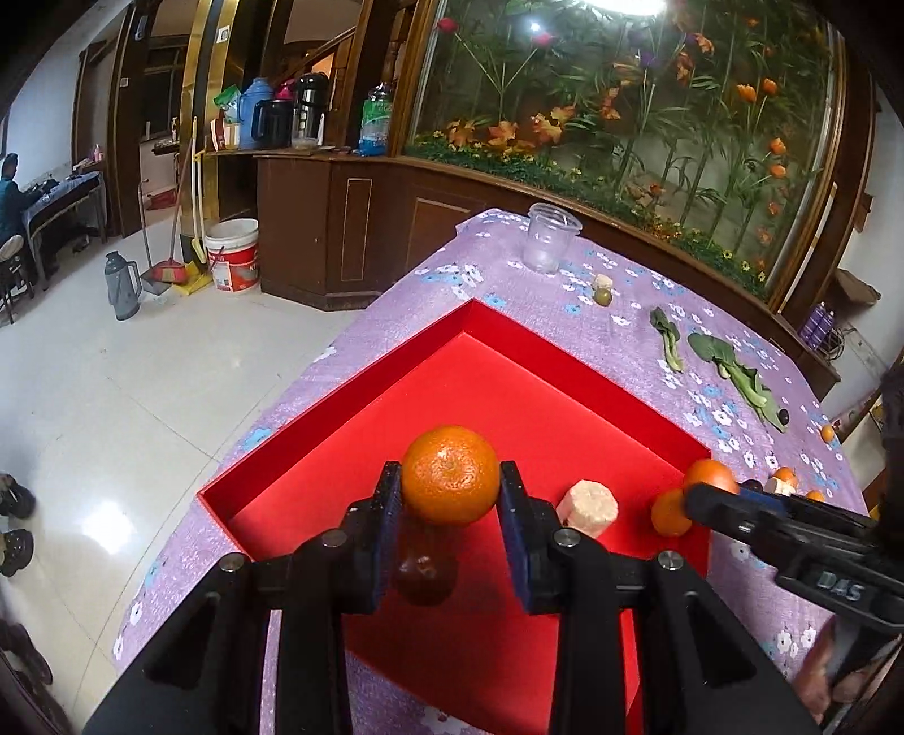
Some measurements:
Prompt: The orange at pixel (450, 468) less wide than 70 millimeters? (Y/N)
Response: Y

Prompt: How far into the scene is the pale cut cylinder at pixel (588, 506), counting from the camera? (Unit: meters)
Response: 0.167 meters

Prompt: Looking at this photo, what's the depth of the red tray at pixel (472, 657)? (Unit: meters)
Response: 0.119 meters

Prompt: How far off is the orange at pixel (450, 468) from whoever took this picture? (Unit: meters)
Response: 0.105 meters

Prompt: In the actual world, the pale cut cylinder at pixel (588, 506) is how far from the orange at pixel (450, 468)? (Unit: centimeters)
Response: 10.4 centimeters

